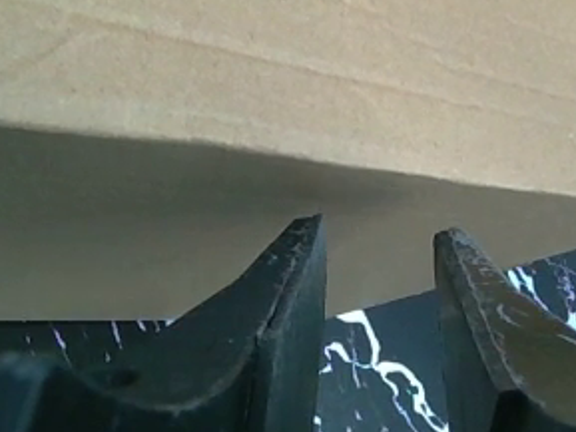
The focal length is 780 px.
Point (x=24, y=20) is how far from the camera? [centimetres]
11.1 cm
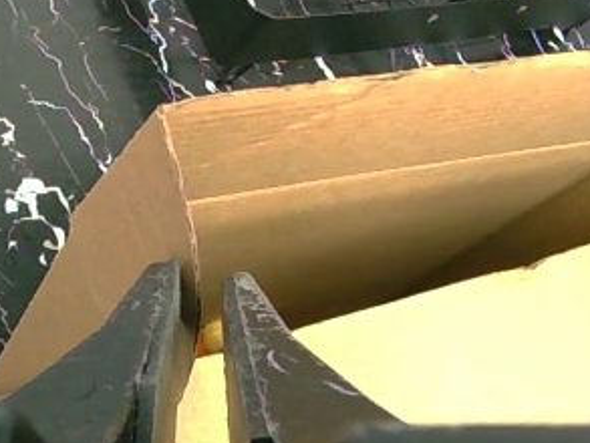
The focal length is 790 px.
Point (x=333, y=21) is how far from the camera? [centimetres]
44.7 cm
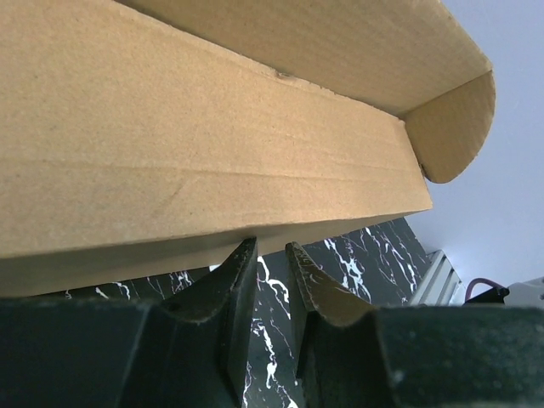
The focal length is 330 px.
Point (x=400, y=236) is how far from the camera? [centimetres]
58.0 cm
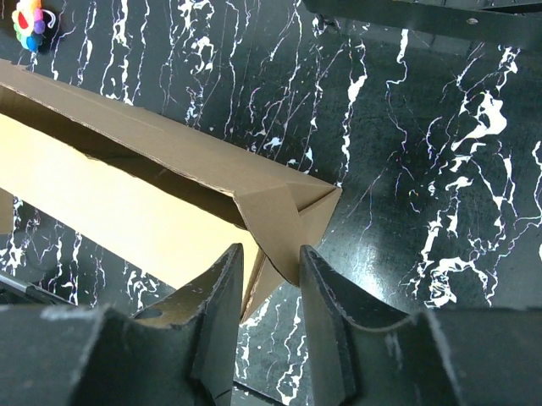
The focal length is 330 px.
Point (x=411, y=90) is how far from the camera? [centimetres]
31.8 cm
